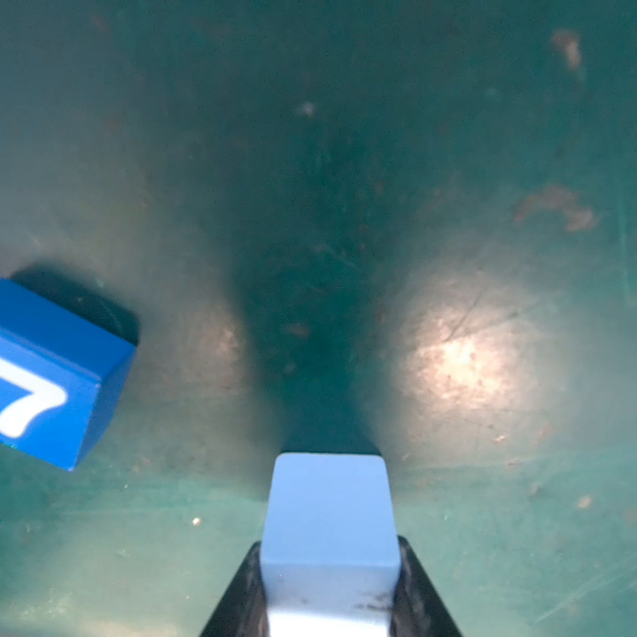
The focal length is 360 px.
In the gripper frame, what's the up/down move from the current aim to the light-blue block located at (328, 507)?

Up by 1.8 centimeters.

